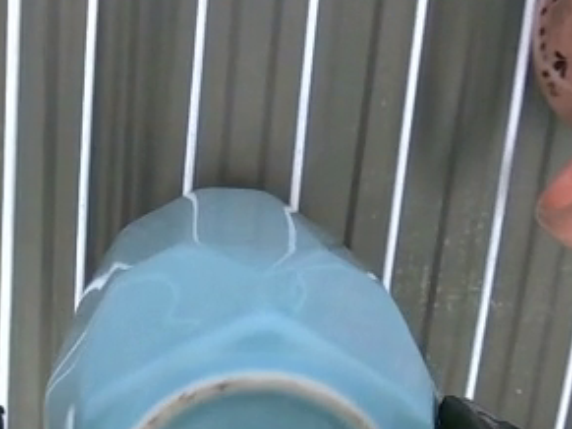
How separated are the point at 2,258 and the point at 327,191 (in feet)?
0.34

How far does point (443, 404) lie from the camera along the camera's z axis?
145 mm

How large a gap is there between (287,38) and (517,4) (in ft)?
0.23

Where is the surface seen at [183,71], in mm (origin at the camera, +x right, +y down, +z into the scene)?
(-31, -42, 235)

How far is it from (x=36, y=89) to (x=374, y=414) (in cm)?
16.0

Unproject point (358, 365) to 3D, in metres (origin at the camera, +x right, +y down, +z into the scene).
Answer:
(0.011, 0.024, 0.120)

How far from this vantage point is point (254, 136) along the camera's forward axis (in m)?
0.24

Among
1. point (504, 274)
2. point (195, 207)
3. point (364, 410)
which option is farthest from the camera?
point (504, 274)

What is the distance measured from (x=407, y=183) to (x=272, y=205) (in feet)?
0.18

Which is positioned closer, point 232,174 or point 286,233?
point 286,233

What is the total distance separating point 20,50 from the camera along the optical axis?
0.751ft

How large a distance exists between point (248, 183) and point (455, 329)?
0.08 m

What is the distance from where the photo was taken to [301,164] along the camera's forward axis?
24.2cm

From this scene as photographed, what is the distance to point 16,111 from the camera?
0.757 ft

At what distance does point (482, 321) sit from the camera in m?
0.26

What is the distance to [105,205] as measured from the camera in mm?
237

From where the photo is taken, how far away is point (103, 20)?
0.756 ft

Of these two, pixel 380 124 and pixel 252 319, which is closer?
pixel 252 319

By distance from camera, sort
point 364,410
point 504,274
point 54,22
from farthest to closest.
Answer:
point 504,274 → point 54,22 → point 364,410

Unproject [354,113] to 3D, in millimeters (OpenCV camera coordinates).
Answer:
(20, -30, 242)

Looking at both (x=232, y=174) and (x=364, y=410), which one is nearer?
(x=364, y=410)

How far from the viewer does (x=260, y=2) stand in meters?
0.23

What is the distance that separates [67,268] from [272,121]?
78mm
